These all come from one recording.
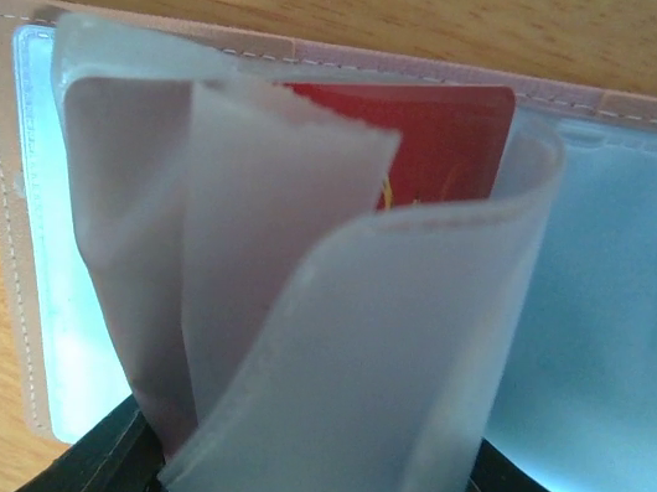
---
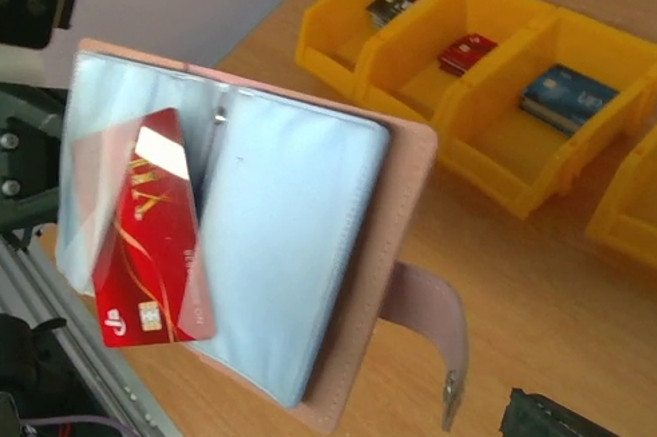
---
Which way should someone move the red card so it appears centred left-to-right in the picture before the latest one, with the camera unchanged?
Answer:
left
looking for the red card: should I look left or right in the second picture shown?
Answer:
left
